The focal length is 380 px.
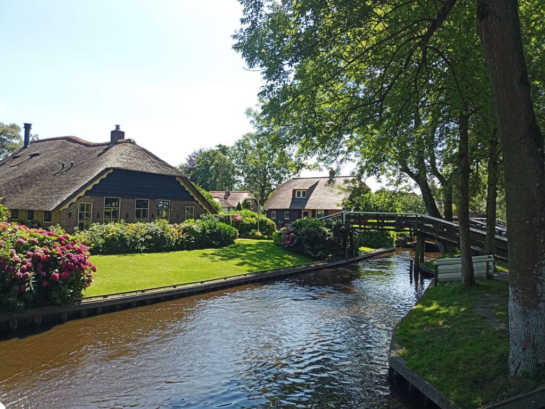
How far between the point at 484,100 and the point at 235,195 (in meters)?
47.8

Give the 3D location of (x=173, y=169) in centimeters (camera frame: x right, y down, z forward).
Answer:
(-741, -266, 2823)

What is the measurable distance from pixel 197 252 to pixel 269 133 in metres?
9.94

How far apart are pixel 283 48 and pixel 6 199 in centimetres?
2220

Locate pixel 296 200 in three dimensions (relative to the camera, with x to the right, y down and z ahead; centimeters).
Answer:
(323, -53, 5012)

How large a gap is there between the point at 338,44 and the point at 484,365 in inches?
323

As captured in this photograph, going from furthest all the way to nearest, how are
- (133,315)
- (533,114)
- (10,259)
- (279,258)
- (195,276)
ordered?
(279,258)
(195,276)
(133,315)
(10,259)
(533,114)

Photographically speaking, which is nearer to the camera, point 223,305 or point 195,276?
point 223,305

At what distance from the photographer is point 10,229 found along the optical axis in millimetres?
11594

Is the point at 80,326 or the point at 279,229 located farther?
the point at 279,229

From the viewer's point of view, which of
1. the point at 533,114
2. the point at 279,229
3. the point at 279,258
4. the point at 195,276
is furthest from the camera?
the point at 279,229

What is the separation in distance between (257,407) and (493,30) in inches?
298

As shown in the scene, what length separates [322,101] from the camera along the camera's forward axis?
14.9 m

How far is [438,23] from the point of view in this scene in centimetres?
864

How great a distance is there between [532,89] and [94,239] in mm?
18826

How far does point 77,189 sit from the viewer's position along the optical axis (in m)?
20.9

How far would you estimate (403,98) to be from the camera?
12031 mm

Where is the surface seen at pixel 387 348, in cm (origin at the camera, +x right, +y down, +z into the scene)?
(307, 384, 1007)

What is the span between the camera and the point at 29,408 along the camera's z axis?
22.5 feet

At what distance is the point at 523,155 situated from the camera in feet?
18.5

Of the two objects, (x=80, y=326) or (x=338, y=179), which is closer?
(x=80, y=326)

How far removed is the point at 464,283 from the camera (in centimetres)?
1259

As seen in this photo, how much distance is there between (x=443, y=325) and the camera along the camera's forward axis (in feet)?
29.9
